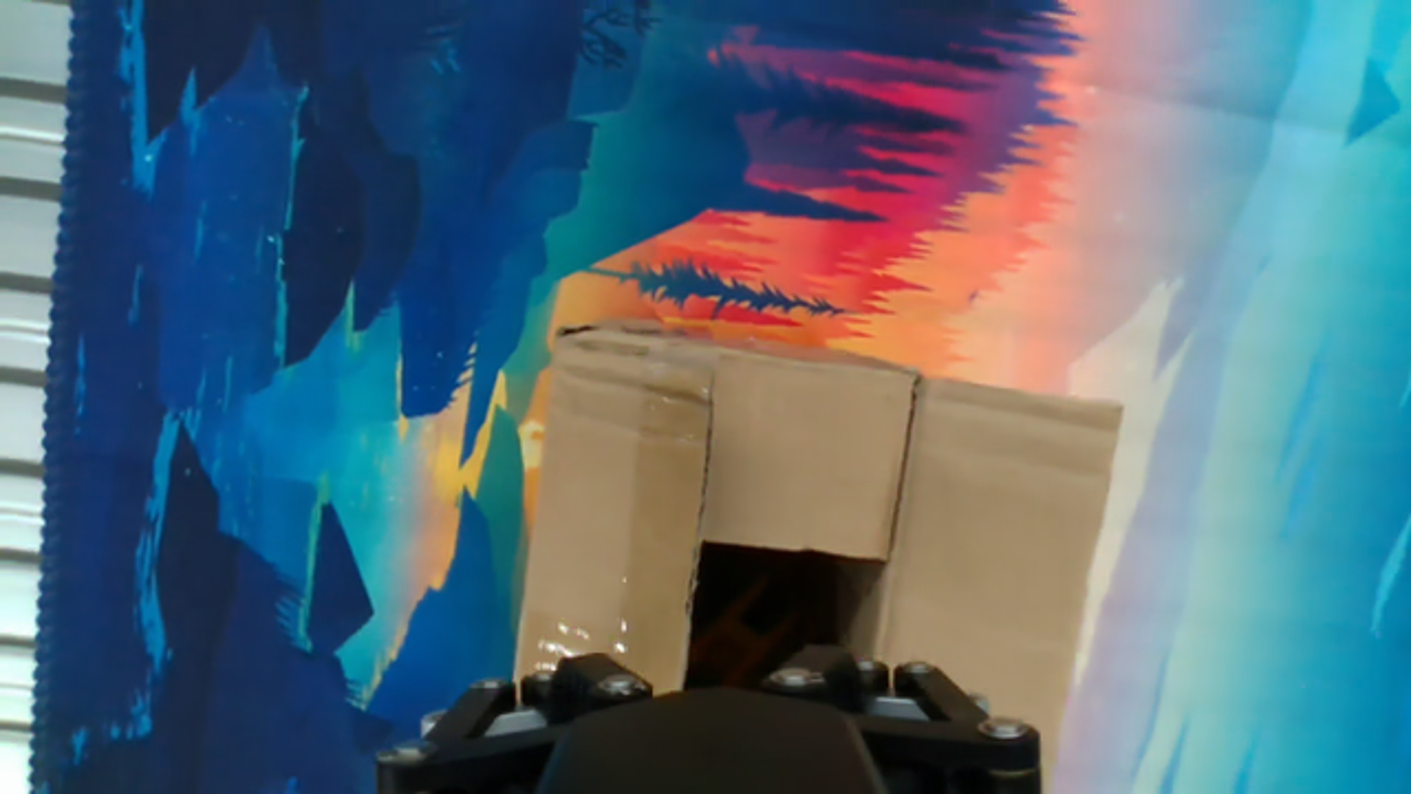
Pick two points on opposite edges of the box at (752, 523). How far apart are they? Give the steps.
True span ≈ 15.7 cm
Opposite edges: (541, 492), (1086, 574)
Span in pixels = √((1086 - 541)² + (574 - 492)²) = 551 px
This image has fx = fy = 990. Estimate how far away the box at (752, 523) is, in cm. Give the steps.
Distance = focal length × true span / span in pixels = 990 × 15.7 / 551 = 28.2 cm
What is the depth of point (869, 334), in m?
0.432
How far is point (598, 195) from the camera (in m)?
0.421
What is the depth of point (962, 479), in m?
0.289
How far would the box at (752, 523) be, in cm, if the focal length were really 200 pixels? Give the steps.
Distance = focal length × true span / span in pixels = 200 × 15.7 / 551 = 5.7 cm
